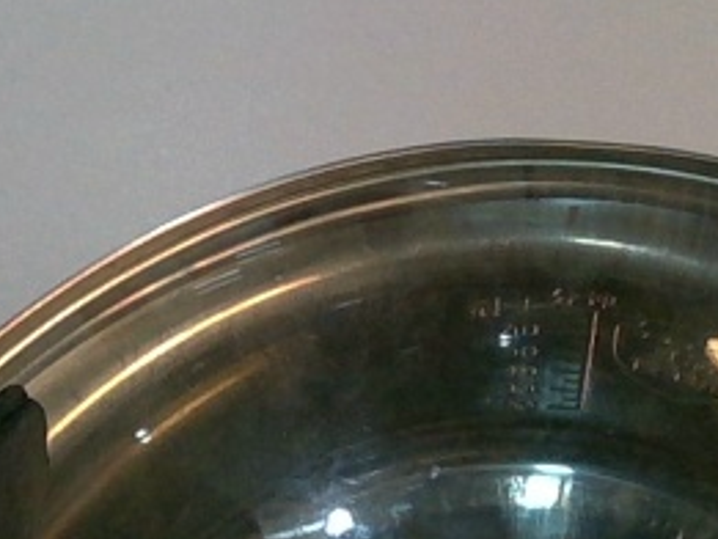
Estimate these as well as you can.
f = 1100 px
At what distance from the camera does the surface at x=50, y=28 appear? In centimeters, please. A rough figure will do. Around 44cm.
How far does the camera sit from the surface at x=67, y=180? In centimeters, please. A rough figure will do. Maybe 39cm.
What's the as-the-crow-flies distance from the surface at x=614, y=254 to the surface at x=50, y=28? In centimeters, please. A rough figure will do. Looks like 31cm.
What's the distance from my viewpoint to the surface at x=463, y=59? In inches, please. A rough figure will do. About 16in.
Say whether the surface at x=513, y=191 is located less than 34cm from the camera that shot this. yes
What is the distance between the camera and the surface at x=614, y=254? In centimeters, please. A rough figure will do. About 19cm from the camera.
